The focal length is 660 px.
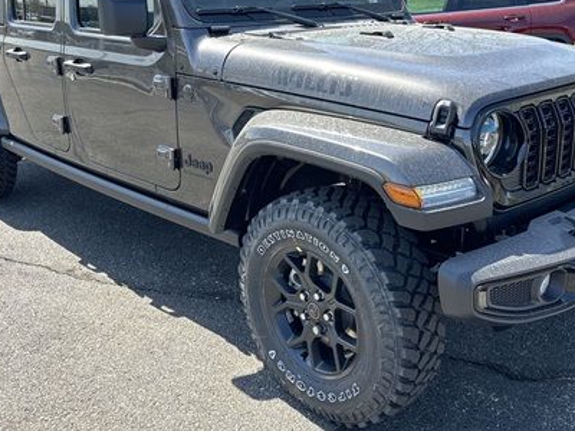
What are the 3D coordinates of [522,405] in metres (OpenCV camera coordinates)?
(0.97, 0.78, 2.76)

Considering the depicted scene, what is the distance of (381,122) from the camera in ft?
7.94

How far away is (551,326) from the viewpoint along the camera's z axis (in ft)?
11.0

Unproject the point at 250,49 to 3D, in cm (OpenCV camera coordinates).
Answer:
(-16, -73, 286)

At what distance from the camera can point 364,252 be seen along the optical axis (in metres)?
2.37

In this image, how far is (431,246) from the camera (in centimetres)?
261

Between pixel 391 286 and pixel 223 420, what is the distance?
3.03ft

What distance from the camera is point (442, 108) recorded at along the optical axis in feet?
7.45

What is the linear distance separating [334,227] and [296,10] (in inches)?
59.7

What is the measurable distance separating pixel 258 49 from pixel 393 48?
59 cm

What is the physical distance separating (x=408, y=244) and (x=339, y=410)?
0.71m

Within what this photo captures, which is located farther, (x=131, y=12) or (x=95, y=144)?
(x=95, y=144)

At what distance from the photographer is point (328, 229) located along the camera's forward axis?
2453mm

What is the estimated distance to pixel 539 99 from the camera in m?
2.53

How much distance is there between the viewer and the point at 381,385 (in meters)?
2.43

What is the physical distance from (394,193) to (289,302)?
0.79m

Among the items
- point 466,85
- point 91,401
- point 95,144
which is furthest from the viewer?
point 95,144

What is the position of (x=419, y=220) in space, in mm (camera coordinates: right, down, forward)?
(434, 16, 2176)

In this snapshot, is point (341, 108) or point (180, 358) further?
point (180, 358)

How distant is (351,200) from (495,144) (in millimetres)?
576

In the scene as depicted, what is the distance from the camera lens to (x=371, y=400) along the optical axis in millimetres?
2479

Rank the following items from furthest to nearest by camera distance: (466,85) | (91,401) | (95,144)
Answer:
(95,144) > (91,401) > (466,85)
